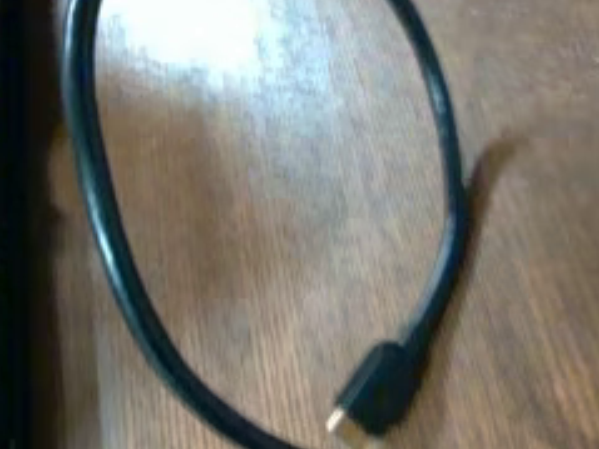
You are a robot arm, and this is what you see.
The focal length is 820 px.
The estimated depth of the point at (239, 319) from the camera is 237 millimetres.
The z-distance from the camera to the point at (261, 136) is 262 millimetres.
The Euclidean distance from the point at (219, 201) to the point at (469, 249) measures 82 millimetres.
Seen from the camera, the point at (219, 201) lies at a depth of 258 millimetres.
